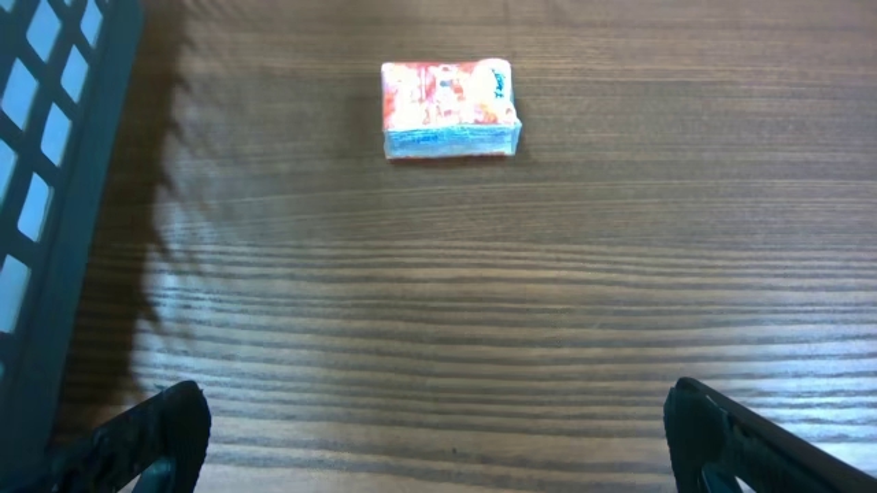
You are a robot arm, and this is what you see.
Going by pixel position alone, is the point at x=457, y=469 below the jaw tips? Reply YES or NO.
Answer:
YES
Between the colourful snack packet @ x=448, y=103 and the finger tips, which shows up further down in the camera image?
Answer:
the finger tips
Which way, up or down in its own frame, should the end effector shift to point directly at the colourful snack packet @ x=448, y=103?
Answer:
up
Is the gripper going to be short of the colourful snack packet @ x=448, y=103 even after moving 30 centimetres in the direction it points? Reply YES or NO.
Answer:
NO
